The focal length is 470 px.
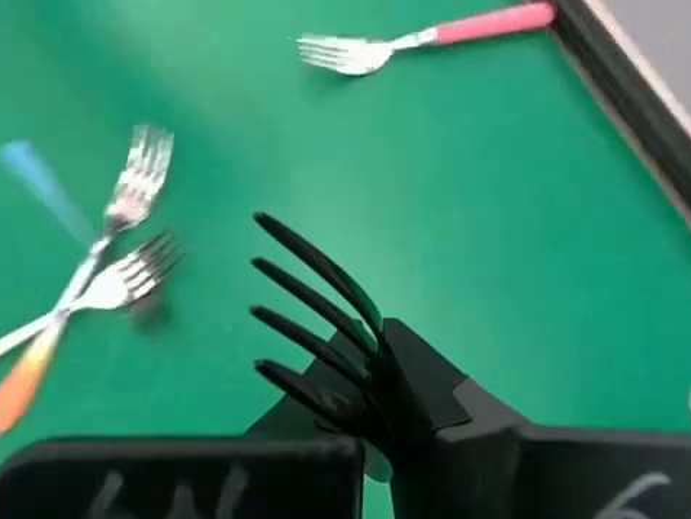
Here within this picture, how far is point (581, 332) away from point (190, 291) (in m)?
0.250

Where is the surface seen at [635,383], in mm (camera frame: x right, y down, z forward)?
(180, 77, 302)

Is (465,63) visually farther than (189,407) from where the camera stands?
Yes

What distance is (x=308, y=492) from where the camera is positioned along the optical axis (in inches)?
1.40

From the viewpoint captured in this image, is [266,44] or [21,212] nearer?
[21,212]

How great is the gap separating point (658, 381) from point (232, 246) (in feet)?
0.923

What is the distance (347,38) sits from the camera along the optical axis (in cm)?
34.9

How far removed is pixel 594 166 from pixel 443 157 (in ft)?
0.348

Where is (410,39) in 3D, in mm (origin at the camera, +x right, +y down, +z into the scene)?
(46, -158, 341)

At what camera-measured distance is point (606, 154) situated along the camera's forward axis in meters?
0.340

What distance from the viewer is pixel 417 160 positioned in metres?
0.329

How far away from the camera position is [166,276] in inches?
11.65

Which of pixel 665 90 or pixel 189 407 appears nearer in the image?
pixel 189 407

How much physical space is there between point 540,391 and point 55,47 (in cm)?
40.8

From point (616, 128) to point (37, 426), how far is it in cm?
42.9

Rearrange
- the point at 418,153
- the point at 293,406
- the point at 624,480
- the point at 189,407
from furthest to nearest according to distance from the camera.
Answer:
the point at 418,153 > the point at 189,407 > the point at 293,406 > the point at 624,480

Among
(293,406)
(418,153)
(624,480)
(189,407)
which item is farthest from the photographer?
(418,153)

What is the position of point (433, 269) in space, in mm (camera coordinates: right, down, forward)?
(56, 7, 311)

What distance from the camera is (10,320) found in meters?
0.282

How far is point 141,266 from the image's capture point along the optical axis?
0.295m

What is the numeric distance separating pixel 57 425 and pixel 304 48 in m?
0.299

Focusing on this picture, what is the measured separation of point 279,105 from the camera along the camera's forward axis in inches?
13.07

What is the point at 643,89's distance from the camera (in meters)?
0.337
